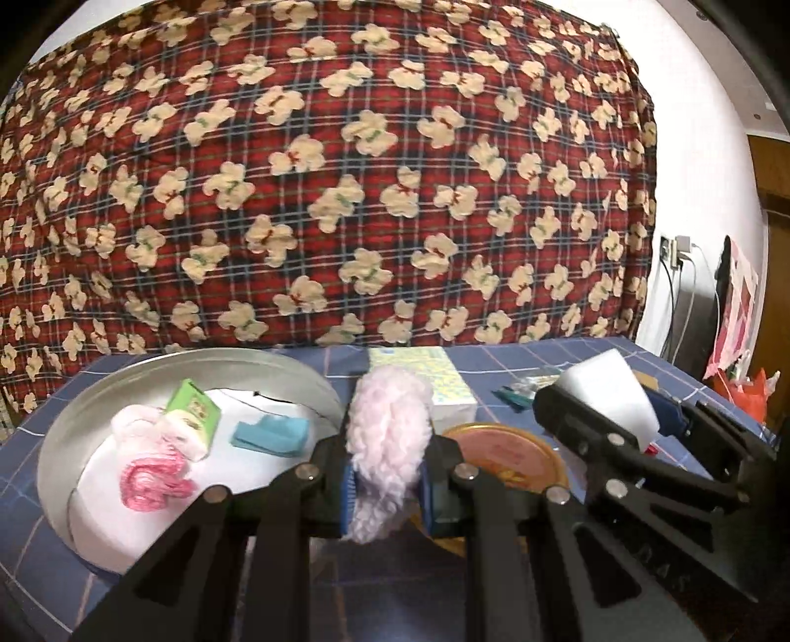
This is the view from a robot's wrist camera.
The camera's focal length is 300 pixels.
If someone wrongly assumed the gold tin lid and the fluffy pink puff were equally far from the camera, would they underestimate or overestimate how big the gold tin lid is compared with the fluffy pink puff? underestimate
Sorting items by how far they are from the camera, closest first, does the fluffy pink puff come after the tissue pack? no
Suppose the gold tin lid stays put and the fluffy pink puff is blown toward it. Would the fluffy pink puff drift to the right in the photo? yes
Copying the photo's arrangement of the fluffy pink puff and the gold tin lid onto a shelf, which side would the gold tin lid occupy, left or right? right
